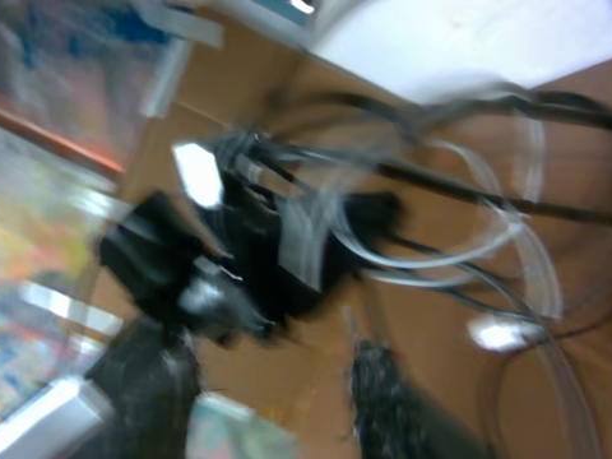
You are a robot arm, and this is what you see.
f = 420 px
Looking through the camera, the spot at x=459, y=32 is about 0.62 m away.
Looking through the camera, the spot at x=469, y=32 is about 0.61 m away.
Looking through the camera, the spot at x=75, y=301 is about 0.90 m away.
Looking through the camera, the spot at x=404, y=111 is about 0.96 m away.
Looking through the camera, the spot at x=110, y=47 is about 0.87 m away.
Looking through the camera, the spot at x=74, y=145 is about 0.88 m away.
